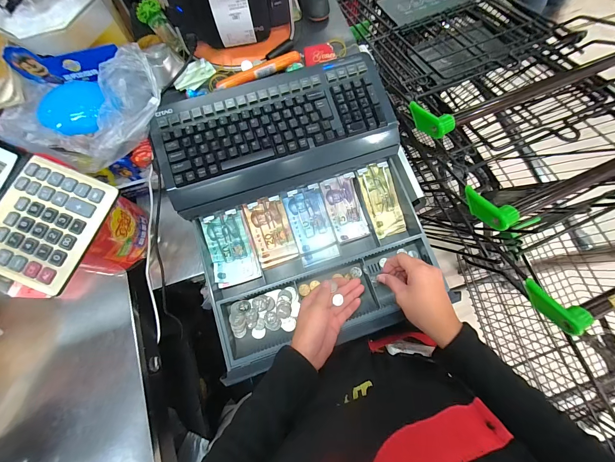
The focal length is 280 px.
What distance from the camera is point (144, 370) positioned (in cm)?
50.1

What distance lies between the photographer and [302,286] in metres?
0.480

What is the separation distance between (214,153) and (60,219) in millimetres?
218

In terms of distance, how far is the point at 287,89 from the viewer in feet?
1.555

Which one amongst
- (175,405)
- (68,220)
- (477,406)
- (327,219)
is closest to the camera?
(477,406)

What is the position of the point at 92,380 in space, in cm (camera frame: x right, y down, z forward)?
(-39.4, 27.5, 50.7)

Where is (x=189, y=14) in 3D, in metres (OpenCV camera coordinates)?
(-0.190, -0.346, 0.442)

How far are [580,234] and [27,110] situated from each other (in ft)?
4.466

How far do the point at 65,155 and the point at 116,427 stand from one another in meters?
0.477

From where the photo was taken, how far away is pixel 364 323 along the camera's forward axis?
43.7 centimetres

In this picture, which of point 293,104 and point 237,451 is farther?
point 293,104

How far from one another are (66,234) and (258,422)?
0.322m

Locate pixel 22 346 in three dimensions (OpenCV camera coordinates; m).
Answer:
(-0.584, 0.236, 0.565)

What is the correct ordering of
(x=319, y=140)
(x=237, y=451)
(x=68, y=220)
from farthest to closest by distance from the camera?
(x=319, y=140)
(x=68, y=220)
(x=237, y=451)

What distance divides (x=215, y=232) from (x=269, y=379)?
26.4 centimetres

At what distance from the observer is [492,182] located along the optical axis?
1003 mm

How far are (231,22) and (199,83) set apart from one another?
0.115 meters

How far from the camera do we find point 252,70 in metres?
0.488

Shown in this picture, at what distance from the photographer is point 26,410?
63.9 cm

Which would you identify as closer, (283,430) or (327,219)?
(283,430)

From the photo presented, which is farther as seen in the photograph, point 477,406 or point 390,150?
point 390,150

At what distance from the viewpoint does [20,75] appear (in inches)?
17.00

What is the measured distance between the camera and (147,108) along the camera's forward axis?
0.411 metres
